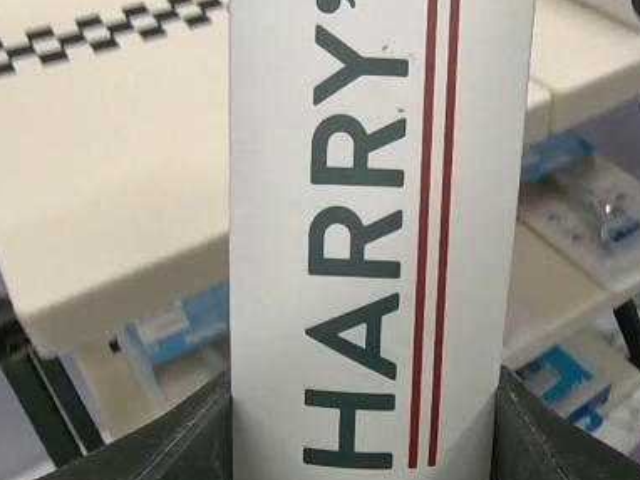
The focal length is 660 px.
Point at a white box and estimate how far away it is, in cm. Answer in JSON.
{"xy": [382, 4], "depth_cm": 10.6}
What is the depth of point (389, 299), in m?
0.113
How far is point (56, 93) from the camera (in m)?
0.293
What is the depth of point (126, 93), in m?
0.294
